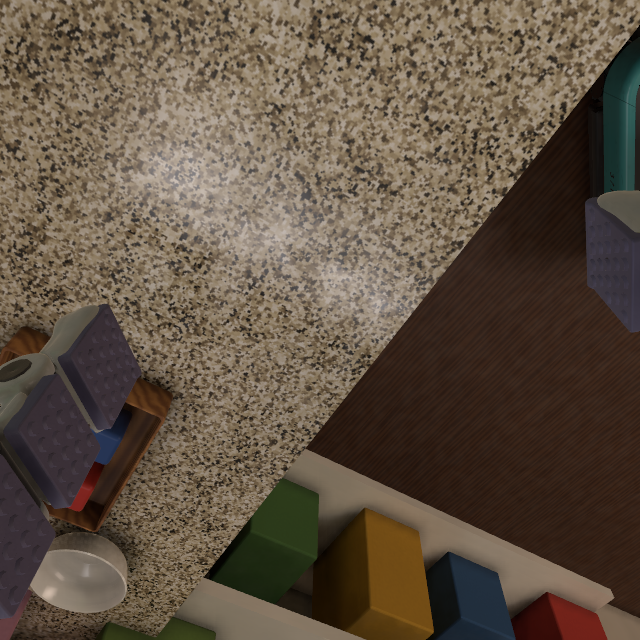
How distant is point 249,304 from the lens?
2.072ft

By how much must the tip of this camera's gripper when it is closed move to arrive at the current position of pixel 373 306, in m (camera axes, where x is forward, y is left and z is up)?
(0.480, -0.050, 0.007)

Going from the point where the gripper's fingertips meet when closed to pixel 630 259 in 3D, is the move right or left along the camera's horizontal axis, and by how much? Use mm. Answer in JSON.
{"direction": "right", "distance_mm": 55}

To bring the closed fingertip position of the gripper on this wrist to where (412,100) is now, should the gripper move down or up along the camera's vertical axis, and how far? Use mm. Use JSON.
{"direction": "up", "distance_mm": 185}

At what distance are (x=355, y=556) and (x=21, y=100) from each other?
3.726 ft

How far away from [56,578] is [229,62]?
0.715 meters

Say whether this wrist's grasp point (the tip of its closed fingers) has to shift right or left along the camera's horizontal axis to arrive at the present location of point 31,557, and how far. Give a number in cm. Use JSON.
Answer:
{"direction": "left", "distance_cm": 5.8}

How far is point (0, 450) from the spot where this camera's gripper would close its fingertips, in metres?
0.082

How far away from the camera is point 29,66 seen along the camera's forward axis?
51.6 cm

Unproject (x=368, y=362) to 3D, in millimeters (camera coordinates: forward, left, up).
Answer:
(666, -54, -47)

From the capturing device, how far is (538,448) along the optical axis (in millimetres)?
1938

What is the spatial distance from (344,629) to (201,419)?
2.502ft

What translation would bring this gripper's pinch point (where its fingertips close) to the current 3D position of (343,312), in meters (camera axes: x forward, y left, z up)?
(0.485, -0.019, 0.001)

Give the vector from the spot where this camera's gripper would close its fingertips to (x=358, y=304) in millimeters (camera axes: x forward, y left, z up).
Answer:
(479, -35, 9)

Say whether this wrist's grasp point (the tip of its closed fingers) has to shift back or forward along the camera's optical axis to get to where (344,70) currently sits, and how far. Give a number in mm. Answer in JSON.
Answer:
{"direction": "forward", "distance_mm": 363}

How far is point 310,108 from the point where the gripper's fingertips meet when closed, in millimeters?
420

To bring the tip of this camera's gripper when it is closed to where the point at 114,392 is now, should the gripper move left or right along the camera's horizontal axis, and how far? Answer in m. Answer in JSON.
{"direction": "left", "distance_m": 0.056}

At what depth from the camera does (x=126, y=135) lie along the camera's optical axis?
0.544 metres

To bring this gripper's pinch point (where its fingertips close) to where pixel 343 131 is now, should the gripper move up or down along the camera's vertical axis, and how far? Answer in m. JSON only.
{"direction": "up", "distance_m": 0.162}

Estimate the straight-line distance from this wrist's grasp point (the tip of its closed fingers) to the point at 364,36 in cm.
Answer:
41.9
